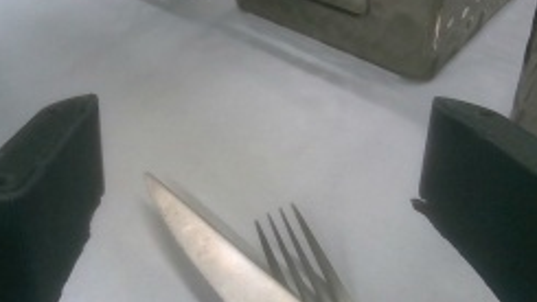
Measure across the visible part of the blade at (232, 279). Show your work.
Actual size ≈ 1.6 cm
Endpoints: (220, 293), (250, 261)
Size in the image = √((250 - 220)² + (293 - 261)²) = 44 px
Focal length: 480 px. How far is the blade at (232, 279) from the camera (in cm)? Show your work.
Distance = focal length × actual size / size in the image = 480 × 1.6 / 44 = 17.5 cm
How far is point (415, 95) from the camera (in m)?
0.248
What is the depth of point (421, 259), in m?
0.185
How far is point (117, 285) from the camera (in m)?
0.203
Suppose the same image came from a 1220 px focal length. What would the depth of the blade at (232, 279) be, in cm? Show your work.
Distance = focal length × actual size / size in the image = 1220 × 1.6 / 44 = 44.4 cm
